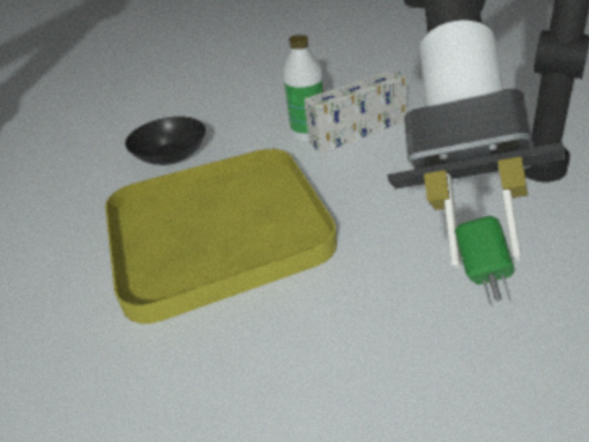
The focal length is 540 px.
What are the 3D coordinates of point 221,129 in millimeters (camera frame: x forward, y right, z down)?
(974, -129, -165)

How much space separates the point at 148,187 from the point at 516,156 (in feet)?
1.978

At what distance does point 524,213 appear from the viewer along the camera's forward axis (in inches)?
27.75

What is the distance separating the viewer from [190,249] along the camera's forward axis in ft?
2.398

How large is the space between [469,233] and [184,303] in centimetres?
39.4

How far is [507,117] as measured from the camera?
0.336 m

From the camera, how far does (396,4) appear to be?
1420mm

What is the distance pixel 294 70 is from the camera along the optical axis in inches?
32.94

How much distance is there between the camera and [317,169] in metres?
0.843

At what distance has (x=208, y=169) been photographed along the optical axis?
841 millimetres

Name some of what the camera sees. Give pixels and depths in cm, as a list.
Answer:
- bowl (166, 140): 94.7 cm
- bottle (300, 83): 84.3 cm
- box (356, 111): 86.3 cm
- tray (213, 233): 75.0 cm

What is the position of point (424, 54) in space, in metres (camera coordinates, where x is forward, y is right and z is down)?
(0.391, 0.098, -0.127)

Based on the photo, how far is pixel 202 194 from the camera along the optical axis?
823 mm

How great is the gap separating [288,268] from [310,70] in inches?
13.46
